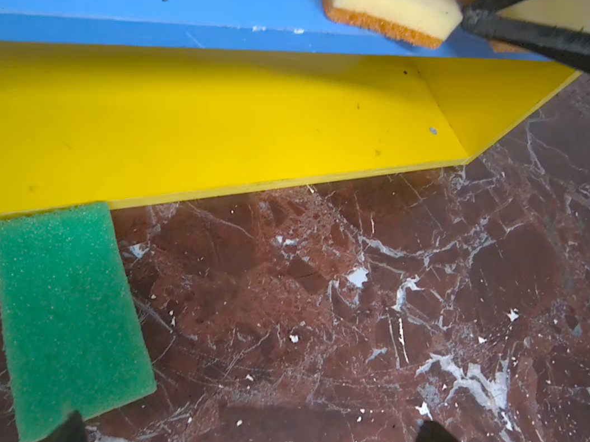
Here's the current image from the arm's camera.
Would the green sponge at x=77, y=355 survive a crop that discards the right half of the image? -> yes
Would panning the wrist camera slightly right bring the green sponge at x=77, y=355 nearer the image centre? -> no
